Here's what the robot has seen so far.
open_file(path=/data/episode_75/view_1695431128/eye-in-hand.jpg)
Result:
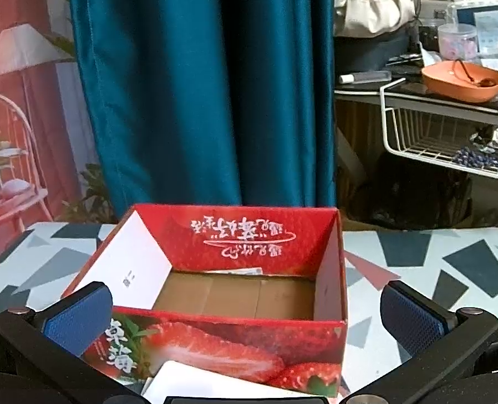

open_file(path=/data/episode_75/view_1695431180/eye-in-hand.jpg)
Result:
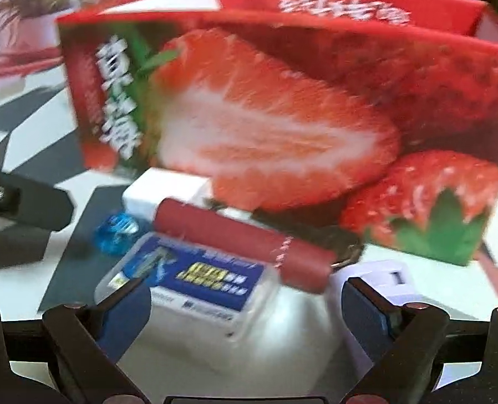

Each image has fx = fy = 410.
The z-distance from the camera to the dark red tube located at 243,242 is 21.2 centimeters.
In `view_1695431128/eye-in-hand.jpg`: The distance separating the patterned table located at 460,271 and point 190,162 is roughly 48.8 centimeters.
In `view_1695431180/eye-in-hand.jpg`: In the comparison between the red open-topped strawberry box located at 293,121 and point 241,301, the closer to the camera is point 241,301.
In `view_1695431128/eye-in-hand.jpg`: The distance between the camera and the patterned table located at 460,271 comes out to 60.5 centimeters.
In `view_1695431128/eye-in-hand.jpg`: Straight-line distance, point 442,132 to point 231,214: 45.9 centimeters.
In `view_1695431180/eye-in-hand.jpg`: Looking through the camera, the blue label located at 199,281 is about 18.7 centimeters away.
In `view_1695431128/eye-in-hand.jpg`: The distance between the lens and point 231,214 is 59.1 centimeters.
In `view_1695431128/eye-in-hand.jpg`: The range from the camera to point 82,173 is 119.7 centimeters.
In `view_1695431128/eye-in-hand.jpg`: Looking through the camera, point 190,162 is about 69.5 centimeters away.
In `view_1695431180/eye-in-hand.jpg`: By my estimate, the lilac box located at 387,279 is 18.8 centimeters from the camera.
